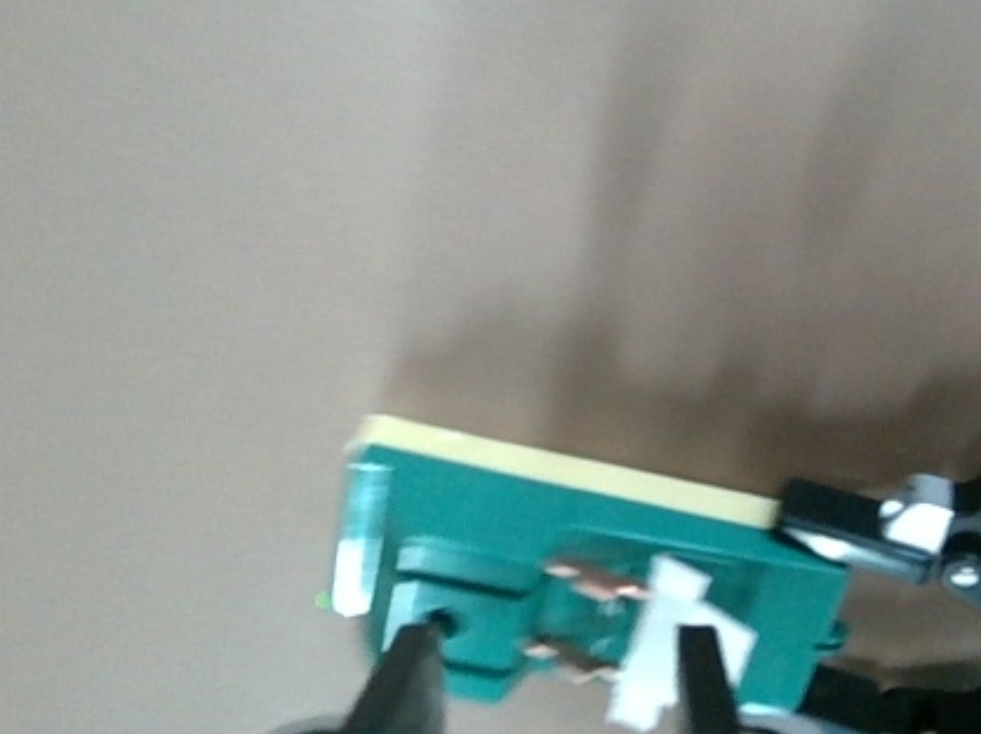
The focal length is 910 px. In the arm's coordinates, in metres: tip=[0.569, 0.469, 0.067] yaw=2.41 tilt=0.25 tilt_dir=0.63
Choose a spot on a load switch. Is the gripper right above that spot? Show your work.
Load switch: at (563, 575)
Where the gripper would land: (572, 566)
Gap right in the picture ≈ -0.002 m
Gap up in the picture ≈ -0.002 m
Picture right, in the arm's axes = (cos(yaw), sin(yaw)) = (cos(2.41), sin(2.41)) = (-0.744, 0.668)
Picture up, in the arm's axes = (-sin(yaw), cos(yaw)) = (-0.668, -0.744)
Move = gap right × picture right + gap up × picture up = -0.002 × (-0.744, 0.668) + (-0.002) × (-0.668, -0.744) = (0.003, 0.000) m
Goal = tip + move = (0.569, 0.469) + (0.003, 0.000) = (0.572, 0.469) m
Distance to move = √(0.003² + 0.000²) = 0.003 m
Lined up (within 0.02 m)? 0.003 < 0.02, so yes
